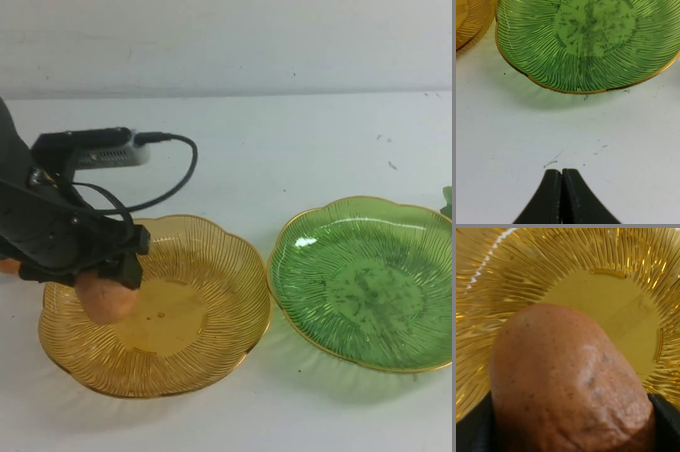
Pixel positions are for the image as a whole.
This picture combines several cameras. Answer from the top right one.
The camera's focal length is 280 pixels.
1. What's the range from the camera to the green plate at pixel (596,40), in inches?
Roughly 14.4 in.
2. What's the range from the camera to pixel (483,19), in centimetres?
Estimated at 39.9 cm.
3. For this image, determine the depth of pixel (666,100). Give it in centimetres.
Around 32.2 cm.
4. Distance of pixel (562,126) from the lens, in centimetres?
I'd estimate 33.1 cm.
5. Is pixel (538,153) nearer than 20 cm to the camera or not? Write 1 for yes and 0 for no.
0
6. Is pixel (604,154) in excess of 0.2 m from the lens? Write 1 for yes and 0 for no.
1
